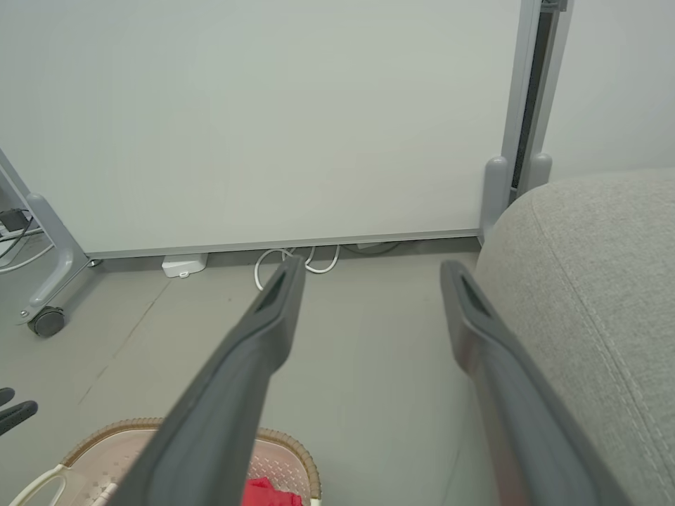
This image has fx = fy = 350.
Depth reading at the castor at (x=44, y=320)? In centimetres, please.
75.8

Depth reading at the white partition at (x=280, y=120)? In centimetres, please.
61.0

Depth reading at the point at (x=517, y=57)? In centimetres, please.
50.0

